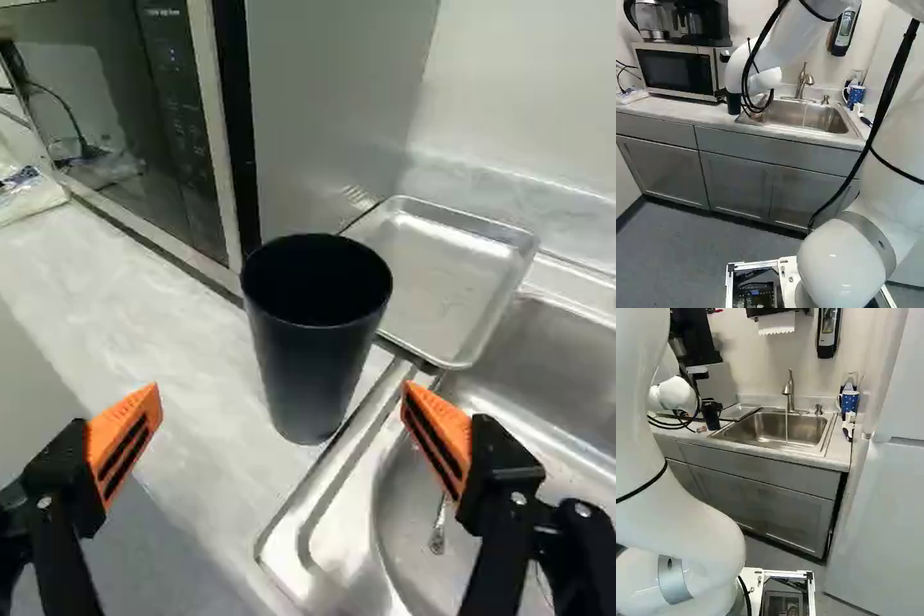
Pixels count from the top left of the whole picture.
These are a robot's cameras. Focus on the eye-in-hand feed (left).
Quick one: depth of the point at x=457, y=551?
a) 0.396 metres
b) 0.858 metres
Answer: a) 0.396 metres
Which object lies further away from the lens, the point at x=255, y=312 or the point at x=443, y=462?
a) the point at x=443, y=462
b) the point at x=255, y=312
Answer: b) the point at x=255, y=312
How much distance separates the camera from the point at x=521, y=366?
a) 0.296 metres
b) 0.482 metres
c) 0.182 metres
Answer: b) 0.482 metres
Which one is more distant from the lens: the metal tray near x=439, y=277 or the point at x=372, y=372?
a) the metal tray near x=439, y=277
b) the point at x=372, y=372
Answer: a) the metal tray near x=439, y=277
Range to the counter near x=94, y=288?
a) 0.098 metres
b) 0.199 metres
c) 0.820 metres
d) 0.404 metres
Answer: d) 0.404 metres
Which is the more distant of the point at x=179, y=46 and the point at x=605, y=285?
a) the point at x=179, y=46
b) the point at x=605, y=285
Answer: b) the point at x=605, y=285
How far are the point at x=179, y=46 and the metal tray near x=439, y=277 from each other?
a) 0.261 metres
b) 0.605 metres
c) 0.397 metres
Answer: c) 0.397 metres
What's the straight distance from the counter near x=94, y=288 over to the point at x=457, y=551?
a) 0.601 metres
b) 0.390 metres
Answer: a) 0.601 metres
